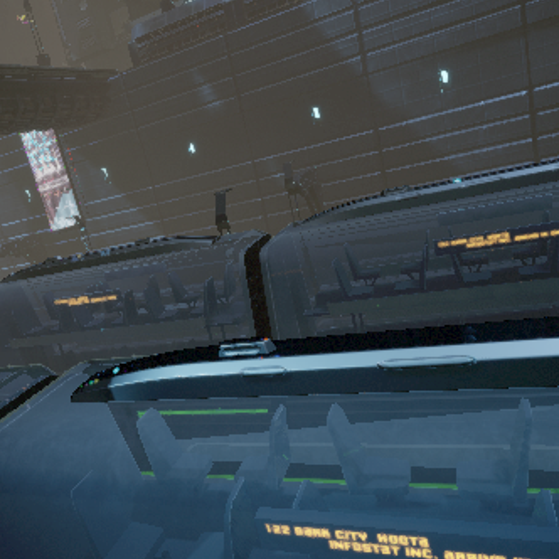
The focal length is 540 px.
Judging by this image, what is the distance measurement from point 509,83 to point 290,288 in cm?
1737

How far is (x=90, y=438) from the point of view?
20.3ft

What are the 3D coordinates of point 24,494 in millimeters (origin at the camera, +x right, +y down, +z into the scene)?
(-2640, 2223, 5102)

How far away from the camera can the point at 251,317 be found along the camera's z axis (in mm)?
10670

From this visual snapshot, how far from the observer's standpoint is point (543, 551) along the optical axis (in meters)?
3.06

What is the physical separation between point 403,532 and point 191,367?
205cm

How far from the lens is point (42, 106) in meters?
23.1

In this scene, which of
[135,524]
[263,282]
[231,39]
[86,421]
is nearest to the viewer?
[135,524]

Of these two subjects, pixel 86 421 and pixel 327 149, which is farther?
pixel 327 149

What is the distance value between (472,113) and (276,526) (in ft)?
79.0

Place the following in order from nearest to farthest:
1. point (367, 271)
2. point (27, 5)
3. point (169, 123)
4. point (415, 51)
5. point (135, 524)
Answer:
point (135, 524), point (367, 271), point (415, 51), point (169, 123), point (27, 5)

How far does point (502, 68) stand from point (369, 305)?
18138 mm

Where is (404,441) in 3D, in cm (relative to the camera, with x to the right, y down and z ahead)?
(226, 308, 1048)

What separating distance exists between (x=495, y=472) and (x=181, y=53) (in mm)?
26368

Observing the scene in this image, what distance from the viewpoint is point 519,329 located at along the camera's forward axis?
3.92 m

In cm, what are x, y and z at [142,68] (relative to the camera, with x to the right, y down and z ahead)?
(-726, -1087, 2765)

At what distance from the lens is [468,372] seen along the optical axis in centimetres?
379

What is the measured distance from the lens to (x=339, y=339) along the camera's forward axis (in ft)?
14.3

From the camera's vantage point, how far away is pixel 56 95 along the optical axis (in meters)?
24.1

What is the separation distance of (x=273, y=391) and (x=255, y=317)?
6554 mm

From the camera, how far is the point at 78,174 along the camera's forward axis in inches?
1210

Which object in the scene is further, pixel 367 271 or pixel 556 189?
pixel 556 189

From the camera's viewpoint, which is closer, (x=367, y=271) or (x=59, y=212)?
(x=367, y=271)
